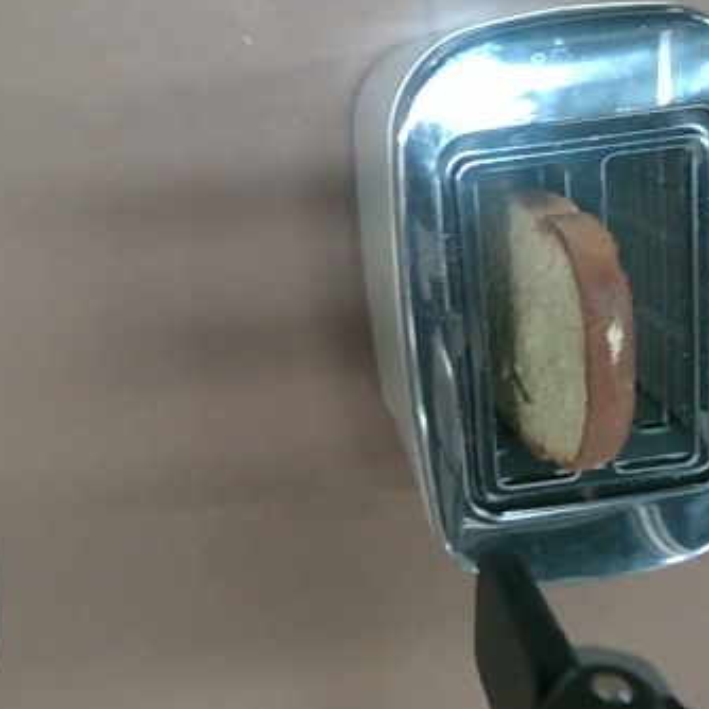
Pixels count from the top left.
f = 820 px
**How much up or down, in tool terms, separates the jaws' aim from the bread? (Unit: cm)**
Looks like 3 centimeters up.

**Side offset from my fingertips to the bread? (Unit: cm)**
Estimate: 11 centimeters right.

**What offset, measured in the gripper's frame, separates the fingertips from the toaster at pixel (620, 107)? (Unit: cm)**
Approximately 14 centimeters right, 10 centimeters up and 17 centimeters forward.

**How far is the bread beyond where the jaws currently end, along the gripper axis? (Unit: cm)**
The bread: 15 centimeters.

